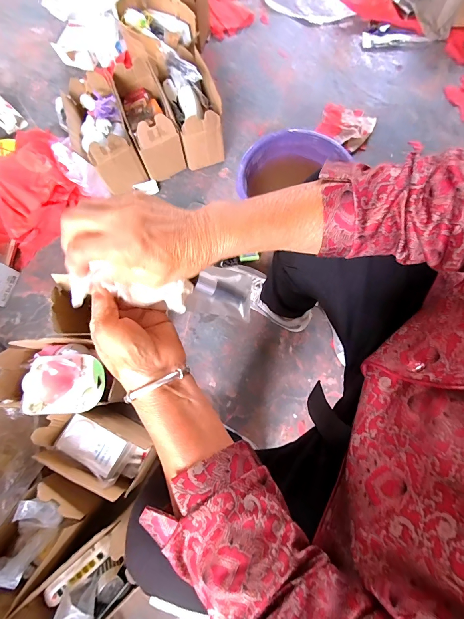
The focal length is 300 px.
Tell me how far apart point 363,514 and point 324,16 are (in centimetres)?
137.1

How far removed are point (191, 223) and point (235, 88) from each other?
912 millimetres

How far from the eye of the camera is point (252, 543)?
8.60 inches

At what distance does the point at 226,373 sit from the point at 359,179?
0.552 m

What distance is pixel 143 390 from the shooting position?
0.246 m

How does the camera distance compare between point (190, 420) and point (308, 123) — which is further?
point (308, 123)

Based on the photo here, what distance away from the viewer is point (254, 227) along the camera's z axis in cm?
26.9

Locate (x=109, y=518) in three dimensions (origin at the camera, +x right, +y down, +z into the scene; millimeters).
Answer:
(-218, 372, 540)

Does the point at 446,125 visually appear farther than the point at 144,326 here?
Yes

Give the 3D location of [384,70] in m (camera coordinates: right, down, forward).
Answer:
(0.481, -0.752, 0.955)

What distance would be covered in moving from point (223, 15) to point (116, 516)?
1437 millimetres

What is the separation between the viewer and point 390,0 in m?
0.959

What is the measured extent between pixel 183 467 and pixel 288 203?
9.34 inches

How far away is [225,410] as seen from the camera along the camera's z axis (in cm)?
70.8

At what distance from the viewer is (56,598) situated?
0.542m

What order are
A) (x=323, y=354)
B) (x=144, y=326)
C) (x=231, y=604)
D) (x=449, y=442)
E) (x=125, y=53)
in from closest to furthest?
(x=449, y=442), (x=231, y=604), (x=144, y=326), (x=323, y=354), (x=125, y=53)

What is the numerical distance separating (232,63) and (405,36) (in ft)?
1.823

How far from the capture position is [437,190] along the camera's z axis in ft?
0.791

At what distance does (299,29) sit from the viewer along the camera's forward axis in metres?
0.979

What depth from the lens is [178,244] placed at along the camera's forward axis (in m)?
0.243

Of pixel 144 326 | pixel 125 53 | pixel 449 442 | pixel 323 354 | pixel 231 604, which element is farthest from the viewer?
pixel 125 53

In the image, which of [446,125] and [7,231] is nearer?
[7,231]

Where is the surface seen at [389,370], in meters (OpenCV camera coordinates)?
(0.122, 0.047, 0.235)
